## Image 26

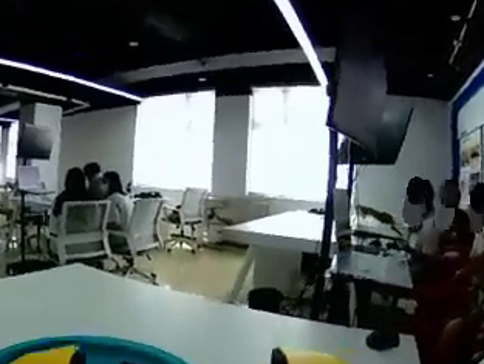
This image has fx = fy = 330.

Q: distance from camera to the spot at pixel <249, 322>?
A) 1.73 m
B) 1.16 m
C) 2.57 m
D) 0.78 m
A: D
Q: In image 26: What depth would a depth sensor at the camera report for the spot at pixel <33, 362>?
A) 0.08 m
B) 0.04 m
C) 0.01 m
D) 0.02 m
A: A
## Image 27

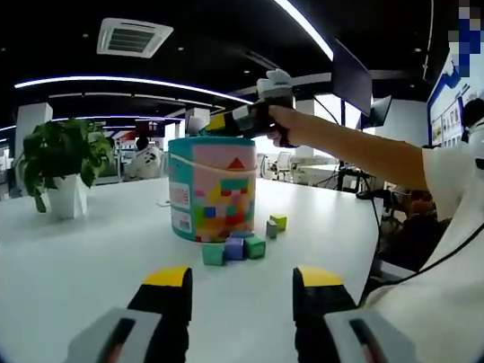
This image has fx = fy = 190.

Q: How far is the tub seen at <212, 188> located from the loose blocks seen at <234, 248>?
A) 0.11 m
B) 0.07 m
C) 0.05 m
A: A
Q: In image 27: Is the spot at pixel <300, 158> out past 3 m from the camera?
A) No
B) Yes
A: B
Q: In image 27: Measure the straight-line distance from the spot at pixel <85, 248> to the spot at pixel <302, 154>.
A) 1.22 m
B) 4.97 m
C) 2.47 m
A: B
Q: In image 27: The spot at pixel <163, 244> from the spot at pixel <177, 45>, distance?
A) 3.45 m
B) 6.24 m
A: A
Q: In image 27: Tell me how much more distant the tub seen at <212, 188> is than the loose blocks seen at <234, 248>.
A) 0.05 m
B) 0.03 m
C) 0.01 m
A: A
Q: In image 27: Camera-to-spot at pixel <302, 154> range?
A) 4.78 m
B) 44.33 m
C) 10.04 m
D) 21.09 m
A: A
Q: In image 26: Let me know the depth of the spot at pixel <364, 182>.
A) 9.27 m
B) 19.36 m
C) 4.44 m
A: C
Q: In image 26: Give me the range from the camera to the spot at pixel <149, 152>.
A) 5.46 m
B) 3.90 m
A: A
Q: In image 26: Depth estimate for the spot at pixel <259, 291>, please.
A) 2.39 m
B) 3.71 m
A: A
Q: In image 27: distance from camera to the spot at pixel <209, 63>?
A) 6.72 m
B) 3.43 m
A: B
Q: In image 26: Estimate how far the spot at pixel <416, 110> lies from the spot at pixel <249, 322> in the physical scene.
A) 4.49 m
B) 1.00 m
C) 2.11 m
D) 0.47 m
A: A
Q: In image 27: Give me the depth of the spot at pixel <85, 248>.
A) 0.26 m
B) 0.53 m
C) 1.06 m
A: A
